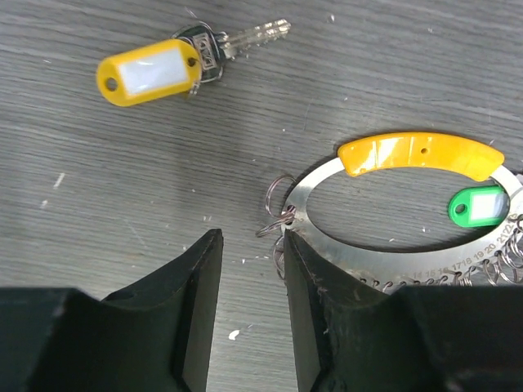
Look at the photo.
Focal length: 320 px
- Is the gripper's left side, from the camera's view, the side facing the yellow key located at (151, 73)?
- yes
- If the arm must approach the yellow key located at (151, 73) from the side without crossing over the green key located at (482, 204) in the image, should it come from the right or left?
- left
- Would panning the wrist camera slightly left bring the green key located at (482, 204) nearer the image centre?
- no
